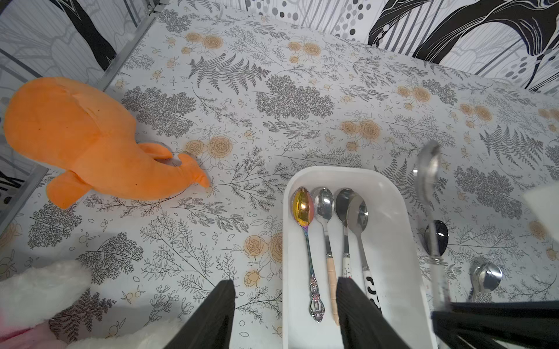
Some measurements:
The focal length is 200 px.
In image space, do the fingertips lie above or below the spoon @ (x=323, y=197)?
The fingertips appear below the spoon @ (x=323, y=197) in the photo.
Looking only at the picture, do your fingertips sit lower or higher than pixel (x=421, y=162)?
In the picture, the fingertips appear lower than pixel (x=421, y=162).
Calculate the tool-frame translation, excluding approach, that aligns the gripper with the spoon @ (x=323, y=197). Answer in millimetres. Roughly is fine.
Shift 61 millimeters right and 72 millimeters down.
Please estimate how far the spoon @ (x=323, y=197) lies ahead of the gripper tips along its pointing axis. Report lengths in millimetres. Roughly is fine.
187 millimeters more.
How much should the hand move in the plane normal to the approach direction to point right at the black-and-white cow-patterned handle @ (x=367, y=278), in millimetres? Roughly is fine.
It's 120 millimeters right and 159 millimeters down.
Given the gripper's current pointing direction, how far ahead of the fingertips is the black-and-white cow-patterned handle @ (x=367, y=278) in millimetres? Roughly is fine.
Around 125 millimeters to go.
